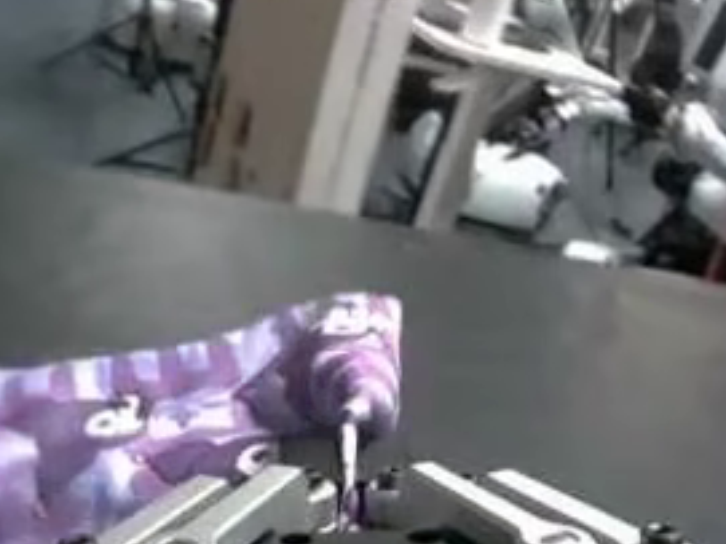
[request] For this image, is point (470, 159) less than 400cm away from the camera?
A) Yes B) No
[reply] A) Yes
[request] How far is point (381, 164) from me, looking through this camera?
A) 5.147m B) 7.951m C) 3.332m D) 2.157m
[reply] C) 3.332m
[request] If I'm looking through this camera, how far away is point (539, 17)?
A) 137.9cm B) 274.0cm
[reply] B) 274.0cm
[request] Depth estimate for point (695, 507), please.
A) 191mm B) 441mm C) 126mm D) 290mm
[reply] B) 441mm
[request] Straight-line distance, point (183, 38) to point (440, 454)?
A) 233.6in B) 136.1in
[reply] B) 136.1in
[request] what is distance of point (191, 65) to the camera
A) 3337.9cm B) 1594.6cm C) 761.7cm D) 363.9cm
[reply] D) 363.9cm
